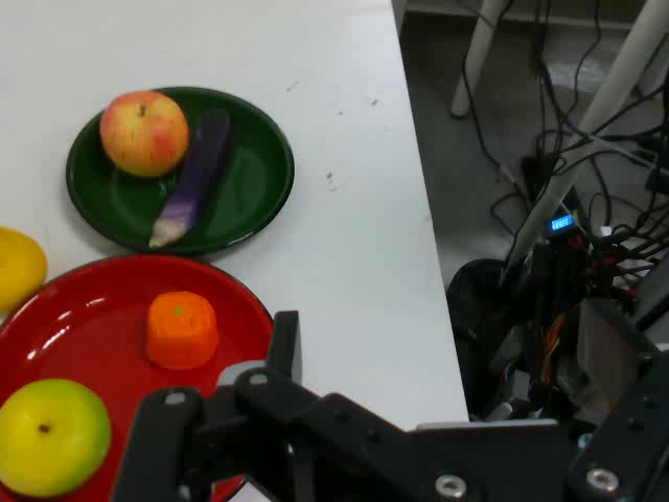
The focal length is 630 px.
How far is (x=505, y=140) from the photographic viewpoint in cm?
154.9

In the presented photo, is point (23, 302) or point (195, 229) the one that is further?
point (195, 229)

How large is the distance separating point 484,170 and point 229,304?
107.0cm

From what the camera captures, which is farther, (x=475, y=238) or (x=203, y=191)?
(x=475, y=238)

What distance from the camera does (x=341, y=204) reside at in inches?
26.38

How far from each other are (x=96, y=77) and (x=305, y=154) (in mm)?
261

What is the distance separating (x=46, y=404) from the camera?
0.44 meters

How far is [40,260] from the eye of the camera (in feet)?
1.81

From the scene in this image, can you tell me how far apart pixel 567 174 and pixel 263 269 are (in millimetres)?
606

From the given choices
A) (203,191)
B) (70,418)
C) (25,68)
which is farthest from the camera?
(25,68)

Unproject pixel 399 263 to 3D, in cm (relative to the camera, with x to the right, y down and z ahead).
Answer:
(6.5, 1.3, 63.6)

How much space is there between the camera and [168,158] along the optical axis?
62.6 cm

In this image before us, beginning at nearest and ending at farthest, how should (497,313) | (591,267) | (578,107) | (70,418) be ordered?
1. (70,418)
2. (591,267)
3. (497,313)
4. (578,107)

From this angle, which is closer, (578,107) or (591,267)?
(591,267)

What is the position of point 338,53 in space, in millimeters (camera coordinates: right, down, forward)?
(4, -250, 806)

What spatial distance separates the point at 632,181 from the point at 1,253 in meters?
1.44

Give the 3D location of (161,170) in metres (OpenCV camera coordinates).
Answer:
(-0.174, -0.080, 0.637)

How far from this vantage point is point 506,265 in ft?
3.72

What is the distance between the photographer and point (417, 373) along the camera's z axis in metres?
0.57

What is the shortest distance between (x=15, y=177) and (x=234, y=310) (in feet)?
0.94

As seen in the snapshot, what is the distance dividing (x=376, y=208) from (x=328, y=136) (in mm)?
113

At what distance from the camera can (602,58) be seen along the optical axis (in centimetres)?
173.8

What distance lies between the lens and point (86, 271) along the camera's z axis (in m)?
0.54
